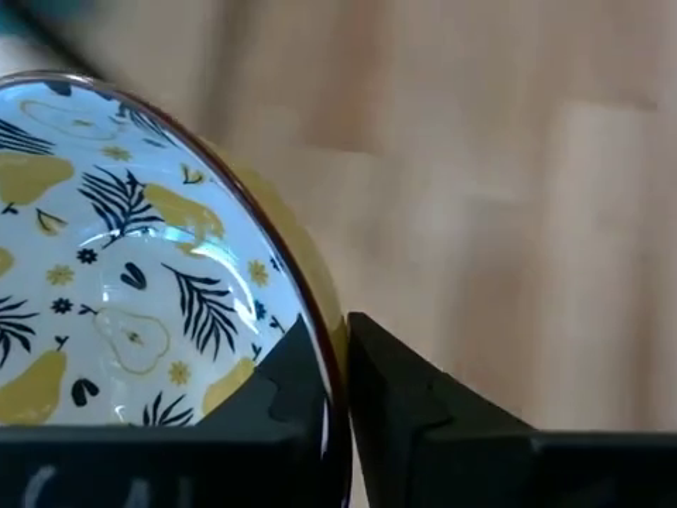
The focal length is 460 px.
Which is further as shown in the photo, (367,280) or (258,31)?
(258,31)

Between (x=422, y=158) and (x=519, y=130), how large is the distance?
4.4 centimetres

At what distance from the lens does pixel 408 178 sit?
216 mm

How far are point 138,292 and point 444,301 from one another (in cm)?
12.9

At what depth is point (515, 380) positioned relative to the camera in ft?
0.631

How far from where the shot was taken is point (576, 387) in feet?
0.618

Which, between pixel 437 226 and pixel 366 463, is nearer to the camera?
pixel 366 463

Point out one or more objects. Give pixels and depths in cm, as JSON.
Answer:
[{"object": "mini bowl", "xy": [114, 268], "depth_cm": 12.7}]

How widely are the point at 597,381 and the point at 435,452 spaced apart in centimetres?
16.1

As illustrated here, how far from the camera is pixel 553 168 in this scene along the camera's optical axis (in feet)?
0.677

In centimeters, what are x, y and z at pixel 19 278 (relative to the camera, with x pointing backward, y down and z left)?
(-12.4, 0.7, 9.3)

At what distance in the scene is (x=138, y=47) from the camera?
202 mm

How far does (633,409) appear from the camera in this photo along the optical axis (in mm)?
184

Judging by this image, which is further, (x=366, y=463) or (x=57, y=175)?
(x=57, y=175)

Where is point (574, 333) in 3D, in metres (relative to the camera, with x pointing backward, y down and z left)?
(-0.192, 0.032, -0.095)

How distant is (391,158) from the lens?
21.9 centimetres

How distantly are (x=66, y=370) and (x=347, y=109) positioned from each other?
169 mm

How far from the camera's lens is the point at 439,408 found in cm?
6.5
